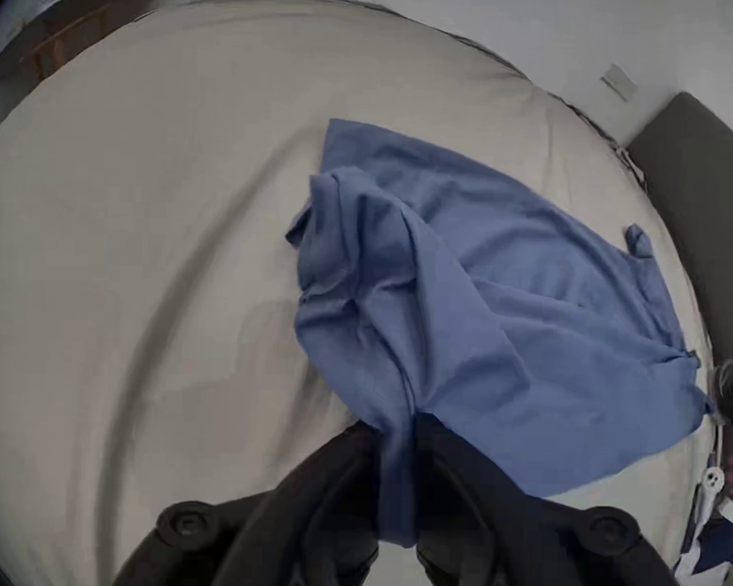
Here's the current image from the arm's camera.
How much extra depth does the point at column 228, row 261 have over the point at column 184, row 458? Round it. Answer in a sentence.
It's 2 inches farther away.
From where this photo was taken, how far away is the point at column 296, row 109? Round it. Answer in a sentence.
It's about 9 inches away.
depth of the point at column 485, row 271
Round it. Answer in a sentence.
It's 7 inches away.
Tell me how far into the scene the point at column 508, row 284 sits, measured from the camera. Round it. Answer in a sentence.
I'd say 7 inches.
What is the true 3D distance from the point at column 236, row 400 to the point at column 336, row 82? Round it. Tell me briefly.
About 14 inches apart.
What is the depth value of the point at column 236, row 400? Round it. Answer in a sentence.
It's roughly 5 inches from the lens.
